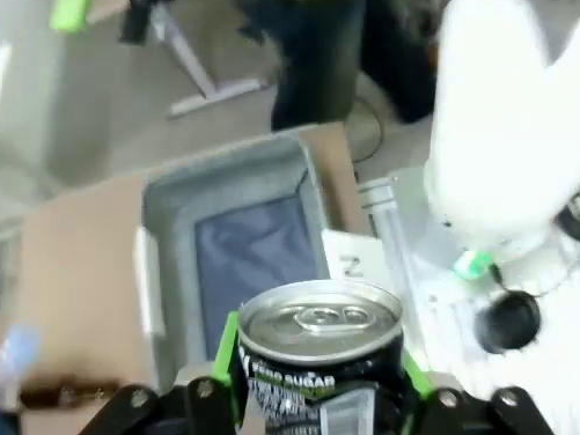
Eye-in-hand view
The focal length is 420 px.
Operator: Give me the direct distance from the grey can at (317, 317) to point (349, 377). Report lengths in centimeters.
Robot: 2.7 centimetres
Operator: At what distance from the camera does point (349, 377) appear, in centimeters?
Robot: 11.1 centimetres
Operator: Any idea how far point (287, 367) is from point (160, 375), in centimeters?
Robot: 38.2 centimetres
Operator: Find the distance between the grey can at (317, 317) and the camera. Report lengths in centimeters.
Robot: 13.3 centimetres
